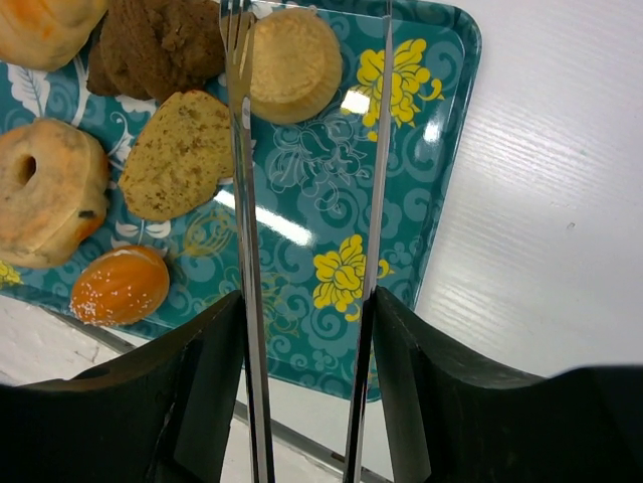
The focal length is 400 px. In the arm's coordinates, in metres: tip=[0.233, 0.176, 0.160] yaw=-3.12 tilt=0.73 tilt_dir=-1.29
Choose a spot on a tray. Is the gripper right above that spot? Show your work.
Tray: pixel (313, 180)
Where the gripper would land: (359, 239)
Gap right in the image ≈ -0.032 m
Gap up in the image ≈ 0.041 m
Image right, in the arm's axes = (cos(yaw), sin(yaw)) = (cos(-3.12), sin(-3.12)) = (-1.000, -0.022)
Image up, in the arm's axes = (-sin(yaw), cos(yaw)) = (0.022, -1.000)
Move = gap right * image right + gap up * image up = -0.032 * (-1.000, -0.022) + 0.041 * (0.022, -1.000) = (0.033, -0.040) m
Goal = tip + move = (0.233, 0.176) + (0.033, -0.040) = (0.266, 0.136) m
Length of the move = sqrt(0.033^2 + (-0.040)^2) = 0.052 m
Lined up (within 0.02 m)? 0.052 >= 0.02, so no
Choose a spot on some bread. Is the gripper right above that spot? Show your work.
Bread: pixel (54, 173)
Where the gripper would land: (359, 239)
Gap right in the image ≈ -0.207 m
Gap up in the image ≈ 0.047 m
Image right, in the arm's axes = (cos(yaw), sin(yaw)) = (cos(-3.12), sin(-3.12)) = (-1.000, -0.022)
Image up, in the arm's axes = (-sin(yaw), cos(yaw)) = (0.022, -1.000)
Move = gap right * image right + gap up * image up = -0.207 * (-1.000, -0.022) + 0.047 * (0.022, -1.000) = (0.208, -0.042) m
Goal = tip + move = (0.233, 0.176) + (0.208, -0.042) = (0.441, 0.134) m
Length of the move = sqrt(0.208^2 + (-0.042)^2) = 0.212 m
Lined up (within 0.02 m)? 0.212 >= 0.02, so no
